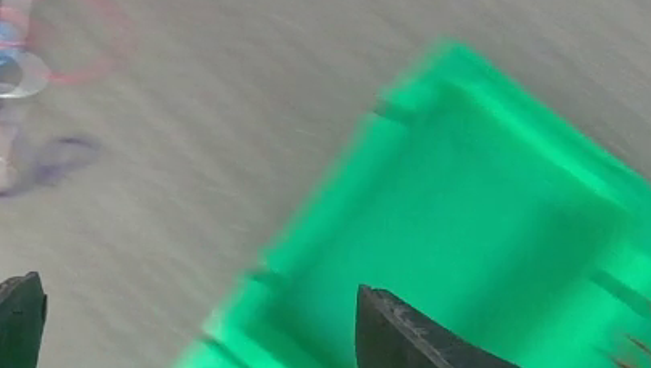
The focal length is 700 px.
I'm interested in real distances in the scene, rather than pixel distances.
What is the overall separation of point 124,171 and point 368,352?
0.274m

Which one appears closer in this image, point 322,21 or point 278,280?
point 278,280

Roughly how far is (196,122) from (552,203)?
0.190 metres

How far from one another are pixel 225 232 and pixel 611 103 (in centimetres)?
21.2

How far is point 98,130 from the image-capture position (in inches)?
14.93

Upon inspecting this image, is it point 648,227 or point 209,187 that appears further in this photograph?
point 209,187

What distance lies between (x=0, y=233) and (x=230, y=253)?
0.134 meters

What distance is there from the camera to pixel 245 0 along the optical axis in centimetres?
38.6

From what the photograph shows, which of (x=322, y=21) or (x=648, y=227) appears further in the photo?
(x=322, y=21)

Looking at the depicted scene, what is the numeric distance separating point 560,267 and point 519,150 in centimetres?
5.9

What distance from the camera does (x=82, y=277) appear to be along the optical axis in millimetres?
374

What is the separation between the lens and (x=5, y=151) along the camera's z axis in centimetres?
37.6

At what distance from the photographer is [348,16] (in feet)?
1.271

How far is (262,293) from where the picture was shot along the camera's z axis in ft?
0.979

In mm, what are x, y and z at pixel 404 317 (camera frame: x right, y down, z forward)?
(13, 23, 123)

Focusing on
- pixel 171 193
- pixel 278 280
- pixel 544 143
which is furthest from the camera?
pixel 171 193

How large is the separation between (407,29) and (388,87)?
0.107 ft

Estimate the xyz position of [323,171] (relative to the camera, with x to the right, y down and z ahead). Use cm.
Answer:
(-0.3, -0.7, 38.2)

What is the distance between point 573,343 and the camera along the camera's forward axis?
11.82 inches

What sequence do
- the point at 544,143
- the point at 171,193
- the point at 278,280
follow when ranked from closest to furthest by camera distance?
the point at 278,280
the point at 544,143
the point at 171,193

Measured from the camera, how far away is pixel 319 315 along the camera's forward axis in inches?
14.79

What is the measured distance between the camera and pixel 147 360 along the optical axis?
1.224ft

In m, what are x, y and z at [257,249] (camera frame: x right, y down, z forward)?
(-0.038, 0.036, 0.379)
